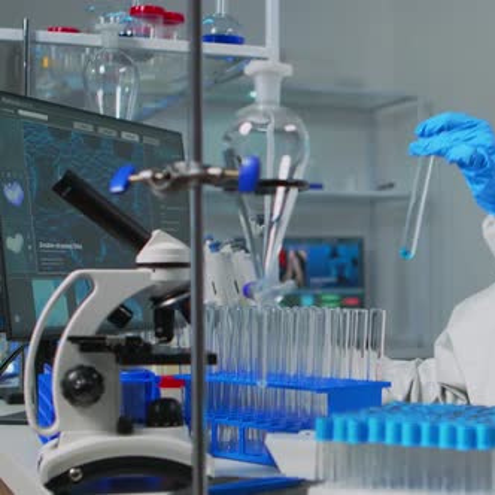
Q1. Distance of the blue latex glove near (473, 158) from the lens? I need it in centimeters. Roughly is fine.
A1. About 189 cm

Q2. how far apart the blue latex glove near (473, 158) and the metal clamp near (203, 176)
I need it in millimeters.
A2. About 561 mm

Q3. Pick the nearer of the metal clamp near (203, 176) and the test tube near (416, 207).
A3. The metal clamp

